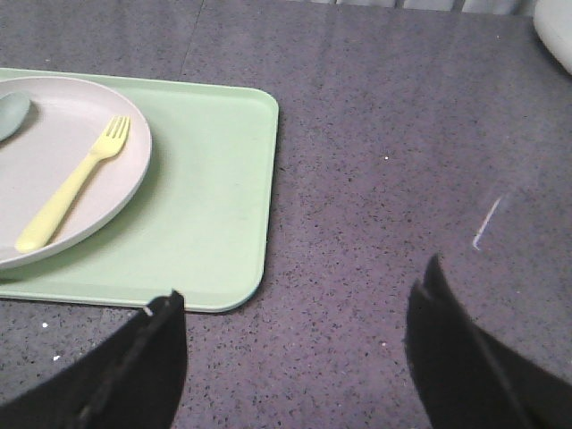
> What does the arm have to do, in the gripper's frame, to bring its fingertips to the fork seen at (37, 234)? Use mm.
193 millimetres left, 70 millimetres down, 211 millimetres forward.
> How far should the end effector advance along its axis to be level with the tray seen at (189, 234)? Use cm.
23 centimetres.
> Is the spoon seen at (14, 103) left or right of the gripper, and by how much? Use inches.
10 inches left.
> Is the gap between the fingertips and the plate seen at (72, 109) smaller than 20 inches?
Yes.
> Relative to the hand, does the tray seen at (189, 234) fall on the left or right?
Left.
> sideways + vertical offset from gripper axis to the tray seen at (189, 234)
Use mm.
81 millimetres left, 78 millimetres down.
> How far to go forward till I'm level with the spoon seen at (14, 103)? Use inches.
13 inches.
